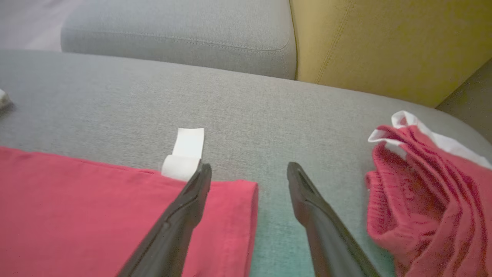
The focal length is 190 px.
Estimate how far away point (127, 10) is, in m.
0.405
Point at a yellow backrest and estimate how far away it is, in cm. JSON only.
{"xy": [400, 49], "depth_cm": 30.5}
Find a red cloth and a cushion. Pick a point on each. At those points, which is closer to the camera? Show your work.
Red cloth: at (82, 207), depth ≈ 13.5 cm
Cushion: at (231, 35), depth ≈ 40.3 cm
Depths: 13.5 < 40.3
Closer to the camera: red cloth
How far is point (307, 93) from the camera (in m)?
0.262
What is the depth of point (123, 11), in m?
0.404
